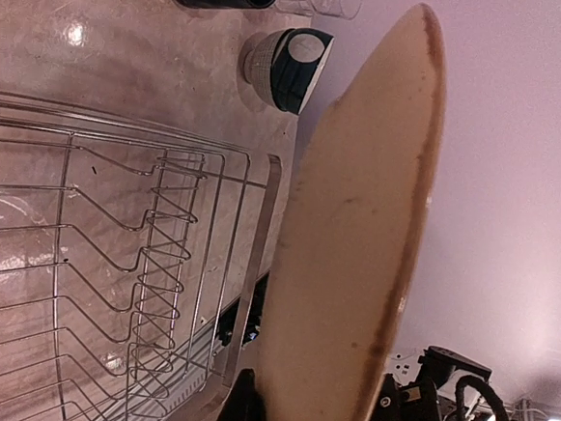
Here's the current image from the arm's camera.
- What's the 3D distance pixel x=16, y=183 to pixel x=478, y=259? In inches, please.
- Roughly 29.2 in.
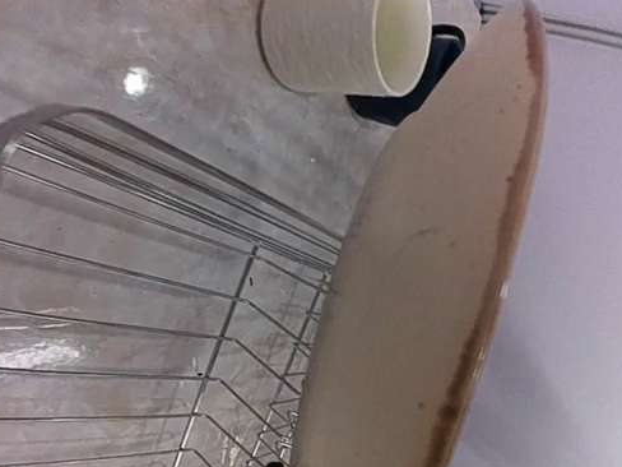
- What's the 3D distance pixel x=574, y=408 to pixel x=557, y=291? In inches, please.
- Roughly 8.2 in.
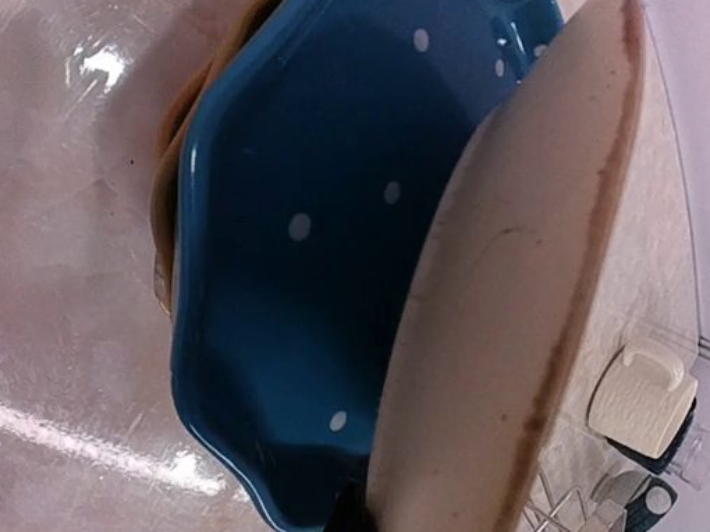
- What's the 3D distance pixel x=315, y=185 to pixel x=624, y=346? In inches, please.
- Roughly 17.6 in.
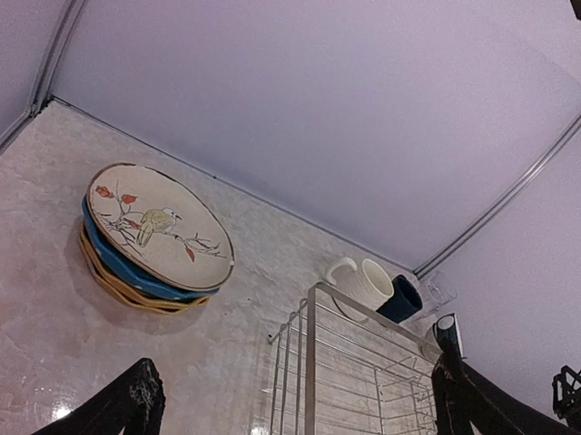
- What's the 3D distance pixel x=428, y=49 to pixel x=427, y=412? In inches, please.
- Roughly 28.8 in.
